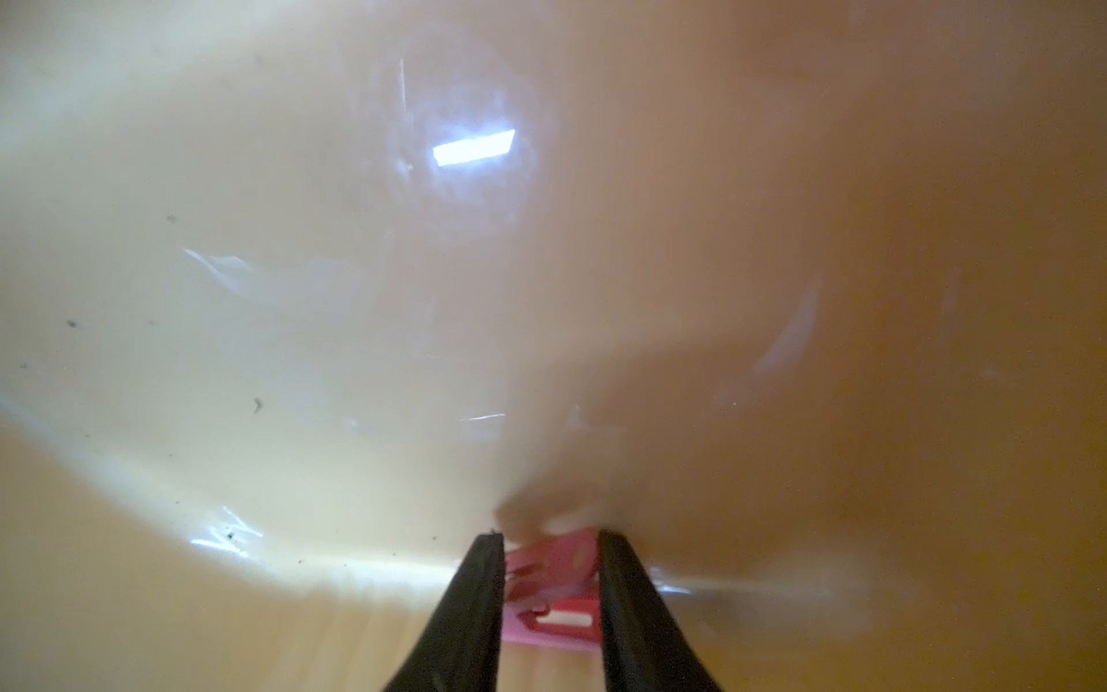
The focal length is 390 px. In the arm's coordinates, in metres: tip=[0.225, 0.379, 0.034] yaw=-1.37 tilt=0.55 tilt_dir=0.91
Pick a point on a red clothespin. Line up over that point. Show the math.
Red clothespin: at (551, 592)
Where the gripper would land: (562, 542)
Offset right in the image ≈ -0.001 m
Offset up in the image ≈ -0.009 m
Image right, in the arm's axes = (cos(yaw), sin(yaw)) = (cos(-1.37), sin(-1.37)) = (0.199, -0.980)
Image up, in the arm's axes = (-sin(yaw), cos(yaw)) = (0.980, 0.199)
Move = offset right · image right + offset up · image up = -0.001 · (0.199, -0.980) + (-0.009) · (0.980, 0.199) = (-0.009, -0.001) m
New position = tip + move = (0.225, 0.379) + (-0.009, -0.001) = (0.216, 0.378) m
Length of the move = √((-0.009)² + (-0.001)²) = 0.009 m
Lined up to begin with (within 0.02 m)? 0.009 < 0.02, so yes
